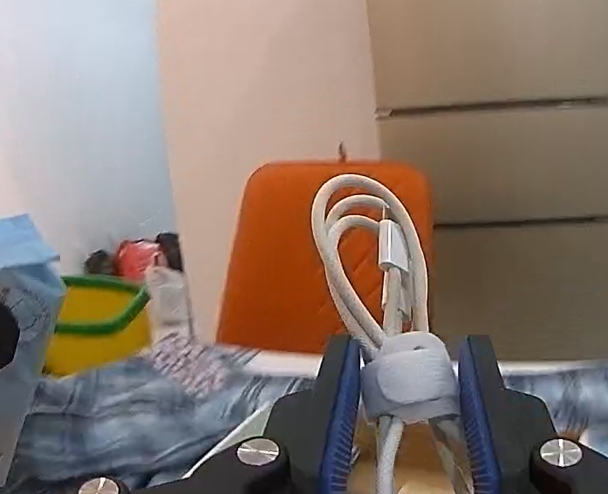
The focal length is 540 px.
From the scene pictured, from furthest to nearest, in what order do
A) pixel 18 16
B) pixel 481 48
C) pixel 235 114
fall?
pixel 18 16
pixel 235 114
pixel 481 48

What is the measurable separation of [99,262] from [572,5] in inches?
112.86

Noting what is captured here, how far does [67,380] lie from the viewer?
44.6 centimetres

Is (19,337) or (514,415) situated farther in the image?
(19,337)

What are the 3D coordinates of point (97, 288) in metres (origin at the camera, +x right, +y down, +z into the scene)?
(-0.241, 0.050, 0.589)

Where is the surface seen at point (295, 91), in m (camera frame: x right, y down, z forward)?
(-0.037, -0.495, 1.667)

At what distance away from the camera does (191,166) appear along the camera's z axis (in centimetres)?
189.2

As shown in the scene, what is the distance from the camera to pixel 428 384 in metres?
0.110

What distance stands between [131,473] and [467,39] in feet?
3.128

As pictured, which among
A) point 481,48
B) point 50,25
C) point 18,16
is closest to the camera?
point 481,48

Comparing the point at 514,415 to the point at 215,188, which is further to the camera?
the point at 215,188

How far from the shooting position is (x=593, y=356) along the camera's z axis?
105.3 centimetres

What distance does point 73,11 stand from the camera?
276.9 centimetres

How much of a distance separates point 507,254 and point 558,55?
428 millimetres

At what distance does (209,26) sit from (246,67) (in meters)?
0.209

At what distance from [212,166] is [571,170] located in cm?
124.4

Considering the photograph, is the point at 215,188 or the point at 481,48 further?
the point at 215,188

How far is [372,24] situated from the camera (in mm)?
1034

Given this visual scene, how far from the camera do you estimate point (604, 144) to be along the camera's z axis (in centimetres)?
92.6

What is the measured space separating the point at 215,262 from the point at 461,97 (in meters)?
1.211

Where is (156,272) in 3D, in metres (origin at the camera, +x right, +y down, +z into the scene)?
(-0.783, 0.138, 2.763)

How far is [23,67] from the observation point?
2538 mm

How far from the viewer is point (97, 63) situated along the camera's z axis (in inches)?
117.12
